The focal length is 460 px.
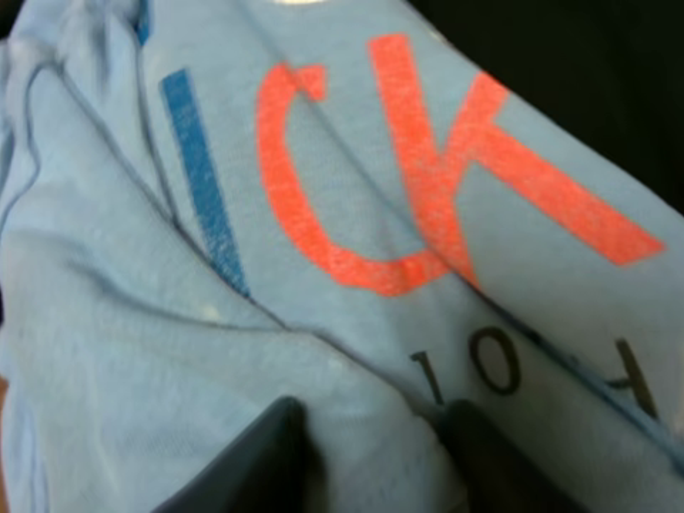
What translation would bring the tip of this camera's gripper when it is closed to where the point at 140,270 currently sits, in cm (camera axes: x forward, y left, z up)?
(0.8, 5.0, 3.2)

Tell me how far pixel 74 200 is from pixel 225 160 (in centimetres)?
4.1

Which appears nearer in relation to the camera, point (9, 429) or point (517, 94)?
point (517, 94)

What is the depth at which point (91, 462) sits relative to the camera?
0.107 m

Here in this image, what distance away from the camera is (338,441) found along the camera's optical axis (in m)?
0.084

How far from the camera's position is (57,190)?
0.114 metres

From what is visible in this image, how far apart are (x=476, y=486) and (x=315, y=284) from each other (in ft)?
0.150

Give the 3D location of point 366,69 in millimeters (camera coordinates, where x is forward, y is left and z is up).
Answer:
(92, -5, 37)

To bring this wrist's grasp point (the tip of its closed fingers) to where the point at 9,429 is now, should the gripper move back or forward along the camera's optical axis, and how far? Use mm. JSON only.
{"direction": "forward", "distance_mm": 29}

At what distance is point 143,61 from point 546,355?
0.104 metres

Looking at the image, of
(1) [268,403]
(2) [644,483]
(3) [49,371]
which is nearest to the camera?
(2) [644,483]

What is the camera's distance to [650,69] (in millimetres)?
85

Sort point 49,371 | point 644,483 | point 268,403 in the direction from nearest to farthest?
point 644,483, point 268,403, point 49,371

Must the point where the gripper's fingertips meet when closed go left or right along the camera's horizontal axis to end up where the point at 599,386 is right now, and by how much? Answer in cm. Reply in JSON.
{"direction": "right", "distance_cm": 3.6}

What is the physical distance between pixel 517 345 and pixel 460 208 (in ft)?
0.087

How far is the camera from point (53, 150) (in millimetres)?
117

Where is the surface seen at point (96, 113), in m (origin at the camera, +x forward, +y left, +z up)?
(0.113, 0.058, 0.034)

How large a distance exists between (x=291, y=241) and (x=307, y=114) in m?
0.026

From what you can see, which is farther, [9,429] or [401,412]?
[9,429]

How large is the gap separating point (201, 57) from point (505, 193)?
0.223ft

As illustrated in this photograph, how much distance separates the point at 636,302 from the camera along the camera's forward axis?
73 mm

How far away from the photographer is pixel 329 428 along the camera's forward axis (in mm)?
85

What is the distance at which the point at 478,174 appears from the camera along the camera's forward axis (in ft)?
0.276

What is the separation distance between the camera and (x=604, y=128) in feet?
0.272

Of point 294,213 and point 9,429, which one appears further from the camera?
point 9,429

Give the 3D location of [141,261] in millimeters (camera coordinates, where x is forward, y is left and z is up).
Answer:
(103, 43, -1)

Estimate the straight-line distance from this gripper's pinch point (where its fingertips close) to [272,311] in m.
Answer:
0.031
